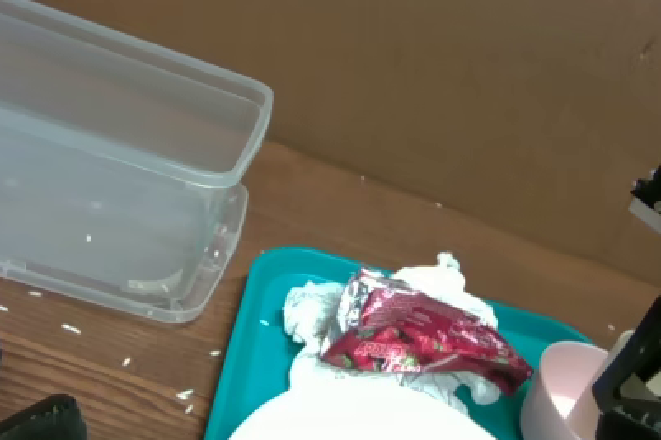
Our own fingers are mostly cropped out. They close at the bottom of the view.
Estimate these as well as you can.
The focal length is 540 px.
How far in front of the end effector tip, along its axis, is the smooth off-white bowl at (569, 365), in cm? 20.5 cm
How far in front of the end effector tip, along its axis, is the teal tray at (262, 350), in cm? 19.6 cm
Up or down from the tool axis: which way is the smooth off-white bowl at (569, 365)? Down
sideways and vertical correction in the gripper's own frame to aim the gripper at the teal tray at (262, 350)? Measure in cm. Left 5.0 cm, down 13.7 cm
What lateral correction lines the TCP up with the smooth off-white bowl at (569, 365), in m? Right 0.147 m
